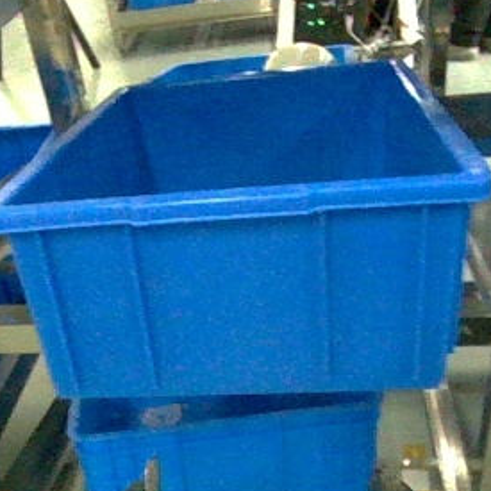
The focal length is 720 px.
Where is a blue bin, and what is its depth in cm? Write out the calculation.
Pixel: (243, 234)
Edge pixels: (13, 239), (467, 223)
Size in pixels = √((467 - 13)² + (239 - 223)²) = 454 px
Physical size ≈ 31.8 cm
Depth = focal length · physical size / size in pixels = 720 · 31.8 / 454 = 50.4 cm
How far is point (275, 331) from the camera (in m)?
0.545
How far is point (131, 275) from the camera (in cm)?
53.0
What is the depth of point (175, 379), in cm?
58.4
